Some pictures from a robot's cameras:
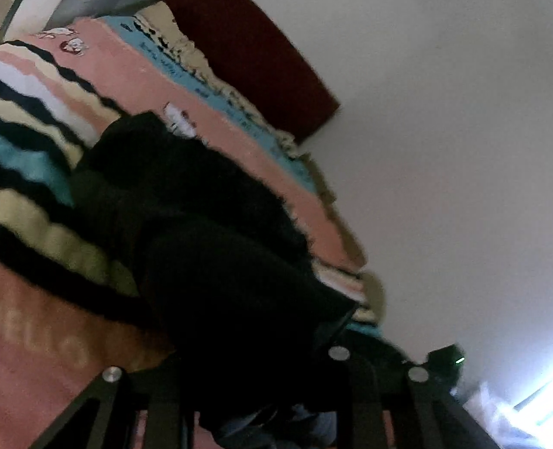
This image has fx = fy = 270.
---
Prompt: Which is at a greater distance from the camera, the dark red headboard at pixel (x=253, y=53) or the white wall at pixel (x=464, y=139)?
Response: The dark red headboard.

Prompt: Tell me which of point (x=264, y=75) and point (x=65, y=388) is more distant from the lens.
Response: Point (x=264, y=75).

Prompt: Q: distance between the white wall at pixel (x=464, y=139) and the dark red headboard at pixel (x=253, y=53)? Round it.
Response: Roughly 1.4 m.

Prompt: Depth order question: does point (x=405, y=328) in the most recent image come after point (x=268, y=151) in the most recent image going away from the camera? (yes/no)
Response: No.

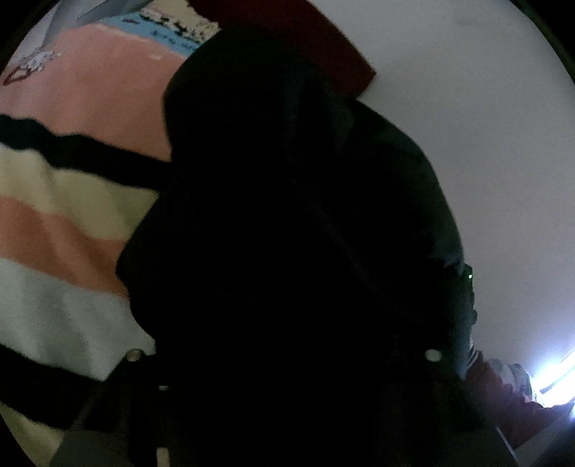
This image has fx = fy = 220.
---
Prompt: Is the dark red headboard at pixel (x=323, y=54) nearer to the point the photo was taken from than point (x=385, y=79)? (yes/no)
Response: Yes.

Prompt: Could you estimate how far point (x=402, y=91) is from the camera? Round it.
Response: Roughly 1.1 m.

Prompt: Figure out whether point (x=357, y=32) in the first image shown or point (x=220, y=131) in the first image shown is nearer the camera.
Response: Point (x=220, y=131) in the first image shown.

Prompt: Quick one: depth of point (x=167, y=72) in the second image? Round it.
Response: Roughly 0.3 m.

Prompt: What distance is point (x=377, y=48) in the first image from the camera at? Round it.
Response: Roughly 1.7 m.

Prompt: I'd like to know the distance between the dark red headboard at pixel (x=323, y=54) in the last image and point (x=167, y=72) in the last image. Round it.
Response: Roughly 1.2 m.

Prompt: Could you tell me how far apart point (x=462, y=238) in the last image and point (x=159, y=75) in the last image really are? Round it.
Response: Roughly 1.2 m.

